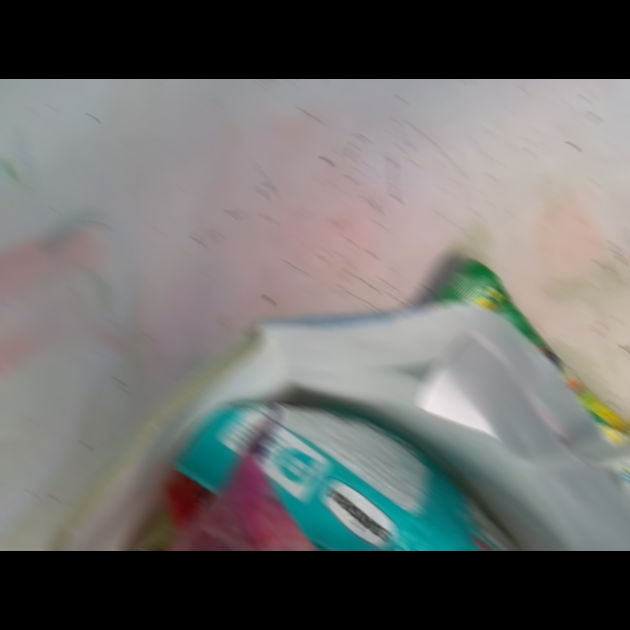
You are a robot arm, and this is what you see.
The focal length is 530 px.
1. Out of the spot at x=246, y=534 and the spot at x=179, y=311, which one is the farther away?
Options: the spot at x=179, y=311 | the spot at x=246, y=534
the spot at x=179, y=311
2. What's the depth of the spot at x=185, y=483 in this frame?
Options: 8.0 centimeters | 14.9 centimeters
14.9 centimeters
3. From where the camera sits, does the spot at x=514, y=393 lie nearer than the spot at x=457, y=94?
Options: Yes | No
Yes
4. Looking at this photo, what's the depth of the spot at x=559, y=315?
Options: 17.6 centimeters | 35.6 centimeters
35.6 centimeters
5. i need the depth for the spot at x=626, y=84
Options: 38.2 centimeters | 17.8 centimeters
38.2 centimeters
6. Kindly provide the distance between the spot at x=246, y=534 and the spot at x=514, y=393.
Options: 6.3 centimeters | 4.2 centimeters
6.3 centimeters
